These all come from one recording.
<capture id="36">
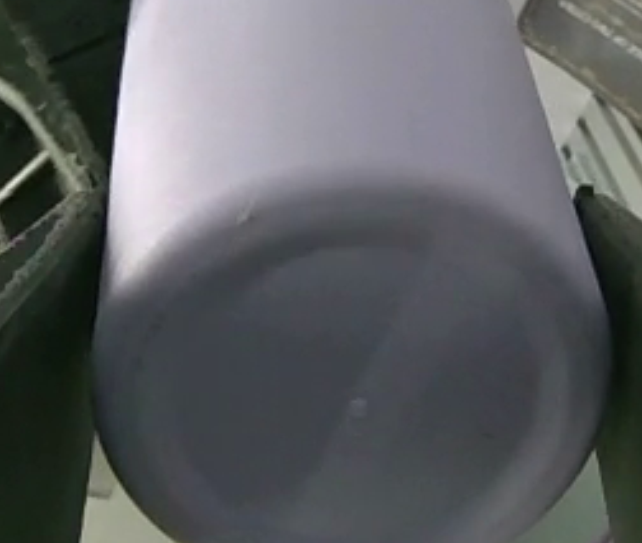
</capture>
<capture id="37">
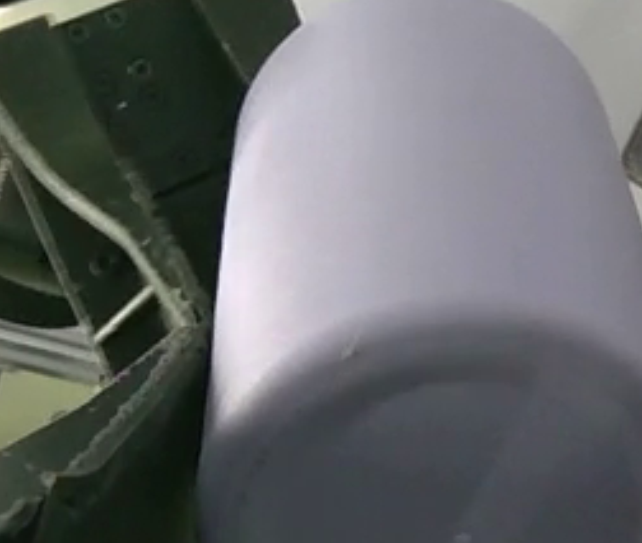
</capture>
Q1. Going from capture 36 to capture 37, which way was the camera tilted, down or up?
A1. up

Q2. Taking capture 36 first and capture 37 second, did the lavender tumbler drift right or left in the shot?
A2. right

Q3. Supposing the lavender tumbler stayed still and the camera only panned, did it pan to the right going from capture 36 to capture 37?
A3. no

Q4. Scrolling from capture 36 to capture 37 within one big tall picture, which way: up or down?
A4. up

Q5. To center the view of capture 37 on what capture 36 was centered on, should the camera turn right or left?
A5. right

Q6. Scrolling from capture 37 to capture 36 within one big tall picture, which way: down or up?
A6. down

